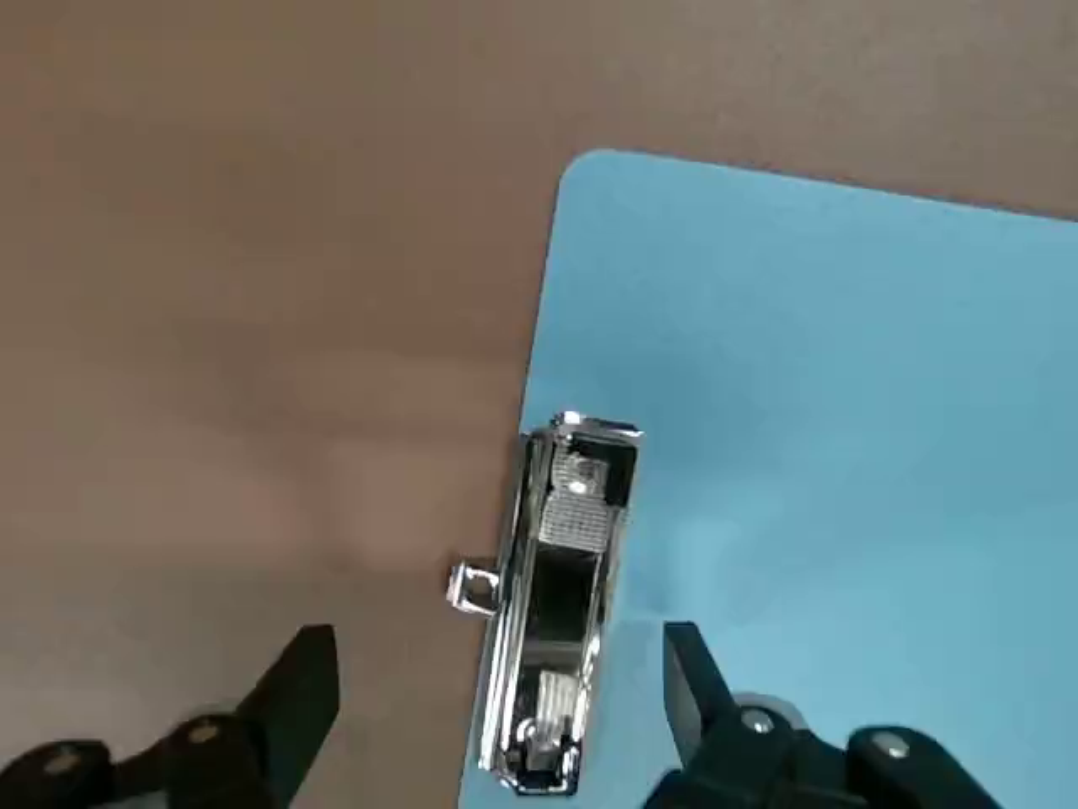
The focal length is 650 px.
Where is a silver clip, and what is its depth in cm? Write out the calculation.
Location: (548, 594)
Opposite edges: (496, 775), (562, 415)
Size in the image = √((562 − 496)² + (775 − 415)²) = 366 px
Physical size ≈ 9.2 cm
Depth = focal length × physical size ÷ size in the image = 650 × 9.2 ÷ 366 = 16.3 cm
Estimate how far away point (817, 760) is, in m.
0.098
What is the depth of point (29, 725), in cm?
17.6
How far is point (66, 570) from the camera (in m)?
0.169
